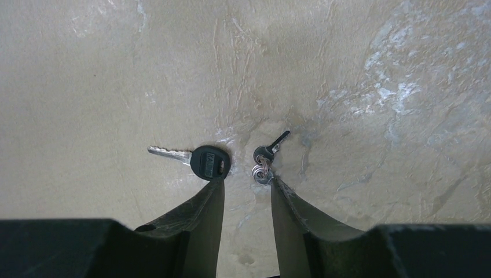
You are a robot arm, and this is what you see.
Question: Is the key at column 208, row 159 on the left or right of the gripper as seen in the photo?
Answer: In this image, the key at column 208, row 159 sits on the gripper's left.

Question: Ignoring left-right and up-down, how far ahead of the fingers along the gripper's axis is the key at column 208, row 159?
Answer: Depth-wise, along the approach, the key at column 208, row 159 lies in front of the fingers by 3.2 cm.

